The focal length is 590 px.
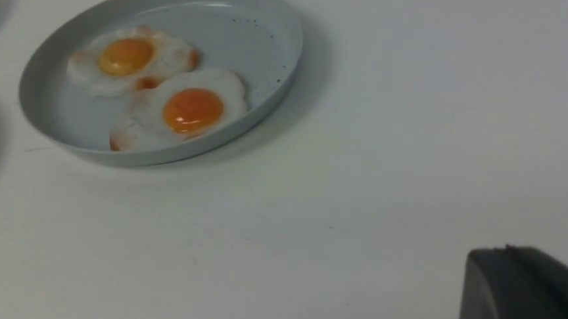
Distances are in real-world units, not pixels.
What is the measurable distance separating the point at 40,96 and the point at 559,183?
0.313m

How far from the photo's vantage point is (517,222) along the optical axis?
0.933 ft

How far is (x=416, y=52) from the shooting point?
386mm

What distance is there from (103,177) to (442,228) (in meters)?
0.189

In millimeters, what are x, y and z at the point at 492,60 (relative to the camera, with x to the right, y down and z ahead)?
(128, -61, 369)

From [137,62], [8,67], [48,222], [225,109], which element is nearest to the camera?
[48,222]

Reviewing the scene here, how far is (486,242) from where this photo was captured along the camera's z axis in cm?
27.9

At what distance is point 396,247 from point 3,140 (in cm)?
25.5

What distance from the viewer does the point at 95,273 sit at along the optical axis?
295 mm

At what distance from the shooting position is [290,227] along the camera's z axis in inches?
11.78

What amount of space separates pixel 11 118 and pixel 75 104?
47 mm

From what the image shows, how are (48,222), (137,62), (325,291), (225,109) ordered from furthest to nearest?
(137,62), (225,109), (48,222), (325,291)

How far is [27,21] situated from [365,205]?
1.099ft

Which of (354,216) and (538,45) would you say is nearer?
(354,216)

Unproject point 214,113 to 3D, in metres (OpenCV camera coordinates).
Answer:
(-0.042, -0.027, 0.355)

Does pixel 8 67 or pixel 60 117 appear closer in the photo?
pixel 60 117

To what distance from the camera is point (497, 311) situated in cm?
9.1

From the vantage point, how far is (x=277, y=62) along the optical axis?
0.393 meters

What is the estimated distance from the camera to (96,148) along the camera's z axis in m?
0.354

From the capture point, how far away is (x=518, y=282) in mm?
97

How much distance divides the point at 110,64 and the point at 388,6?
0.656 ft

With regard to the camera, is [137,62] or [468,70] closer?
[468,70]

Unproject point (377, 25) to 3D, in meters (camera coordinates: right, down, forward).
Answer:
(0.064, -0.092, 0.412)
